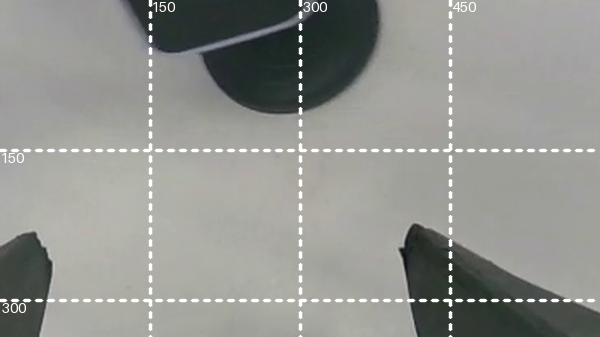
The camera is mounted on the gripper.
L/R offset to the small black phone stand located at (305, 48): Right by 4.4cm.
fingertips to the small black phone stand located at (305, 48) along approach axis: 21.0cm.
